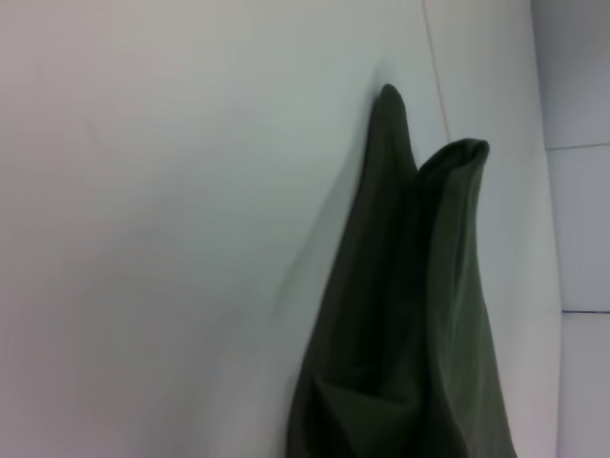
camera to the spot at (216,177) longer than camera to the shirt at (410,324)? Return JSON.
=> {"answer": false}
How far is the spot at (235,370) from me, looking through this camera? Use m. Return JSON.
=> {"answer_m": 0.152}
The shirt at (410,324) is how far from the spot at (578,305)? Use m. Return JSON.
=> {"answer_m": 1.079}
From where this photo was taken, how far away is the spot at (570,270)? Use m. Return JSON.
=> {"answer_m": 1.106}
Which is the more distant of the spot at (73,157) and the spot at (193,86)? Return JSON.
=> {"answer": "spot at (193,86)"}
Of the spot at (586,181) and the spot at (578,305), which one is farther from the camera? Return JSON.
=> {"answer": "spot at (578,305)"}
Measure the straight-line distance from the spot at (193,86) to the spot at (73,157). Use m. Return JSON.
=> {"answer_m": 0.043}
